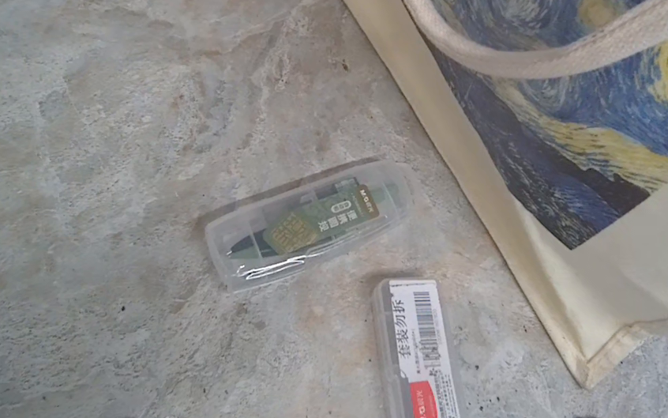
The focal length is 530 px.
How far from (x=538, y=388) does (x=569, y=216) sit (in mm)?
106

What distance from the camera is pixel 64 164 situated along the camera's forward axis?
0.309m

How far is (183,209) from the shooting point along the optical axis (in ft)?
1.034

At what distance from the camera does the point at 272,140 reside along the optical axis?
13.60 inches

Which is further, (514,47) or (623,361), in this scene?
(623,361)

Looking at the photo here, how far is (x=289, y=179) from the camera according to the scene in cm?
33.8

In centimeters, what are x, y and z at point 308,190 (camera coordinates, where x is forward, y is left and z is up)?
(32.2, 1.5, 1.1)

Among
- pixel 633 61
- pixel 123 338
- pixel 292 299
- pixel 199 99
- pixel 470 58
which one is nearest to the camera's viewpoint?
pixel 633 61

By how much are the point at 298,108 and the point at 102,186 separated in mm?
128

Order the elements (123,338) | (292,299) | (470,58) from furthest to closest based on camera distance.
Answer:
(292,299), (123,338), (470,58)

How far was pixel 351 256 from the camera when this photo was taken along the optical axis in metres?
0.328

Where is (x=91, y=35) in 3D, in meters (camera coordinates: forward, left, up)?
(0.343, 0.158, 0.107)

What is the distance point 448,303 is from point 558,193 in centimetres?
9.7

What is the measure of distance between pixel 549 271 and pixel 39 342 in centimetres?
27.5

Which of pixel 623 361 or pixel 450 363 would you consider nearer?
pixel 450 363

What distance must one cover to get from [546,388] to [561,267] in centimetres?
7.0

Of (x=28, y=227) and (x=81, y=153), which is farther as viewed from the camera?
(x=81, y=153)

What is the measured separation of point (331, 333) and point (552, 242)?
0.440ft

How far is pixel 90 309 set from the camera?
28.5cm

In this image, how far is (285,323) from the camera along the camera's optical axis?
305 mm

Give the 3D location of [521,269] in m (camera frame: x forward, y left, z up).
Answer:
(0.339, -0.120, -0.035)

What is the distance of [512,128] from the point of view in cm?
27.2

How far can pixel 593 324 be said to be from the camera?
0.323m
